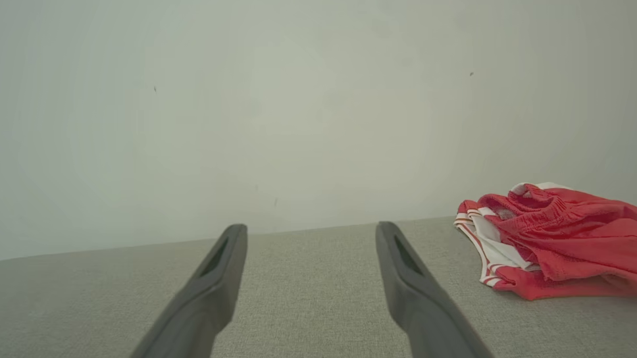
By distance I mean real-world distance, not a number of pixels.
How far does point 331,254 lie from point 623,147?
1.979 ft

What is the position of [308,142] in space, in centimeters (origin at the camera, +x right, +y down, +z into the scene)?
(-1.9, -6.8, 63.1)

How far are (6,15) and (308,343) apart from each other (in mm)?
815

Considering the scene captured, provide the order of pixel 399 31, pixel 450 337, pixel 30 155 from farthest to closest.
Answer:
pixel 30 155, pixel 399 31, pixel 450 337

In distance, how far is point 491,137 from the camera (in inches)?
23.72

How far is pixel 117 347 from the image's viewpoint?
276mm

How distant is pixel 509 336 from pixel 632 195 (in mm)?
594

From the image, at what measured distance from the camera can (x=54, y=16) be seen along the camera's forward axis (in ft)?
2.021

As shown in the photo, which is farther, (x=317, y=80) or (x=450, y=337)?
(x=317, y=80)

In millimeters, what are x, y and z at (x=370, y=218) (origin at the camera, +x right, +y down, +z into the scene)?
(106, 82, 656)

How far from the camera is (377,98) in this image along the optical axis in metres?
0.603

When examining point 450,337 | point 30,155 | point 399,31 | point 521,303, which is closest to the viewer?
point 450,337

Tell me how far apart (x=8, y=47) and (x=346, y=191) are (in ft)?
2.328

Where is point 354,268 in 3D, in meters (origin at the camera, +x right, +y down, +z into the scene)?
(0.041, 0.104, 0.362)

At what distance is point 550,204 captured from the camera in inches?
11.56

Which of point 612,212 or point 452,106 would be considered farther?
point 452,106

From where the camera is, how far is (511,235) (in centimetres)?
33.0

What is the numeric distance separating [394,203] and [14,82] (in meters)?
0.794

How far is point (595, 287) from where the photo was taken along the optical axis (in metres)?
0.280

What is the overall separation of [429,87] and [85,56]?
2.087ft

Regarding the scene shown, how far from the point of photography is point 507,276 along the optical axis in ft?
0.958

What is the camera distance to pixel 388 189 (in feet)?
2.099

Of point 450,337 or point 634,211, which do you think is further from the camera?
point 634,211
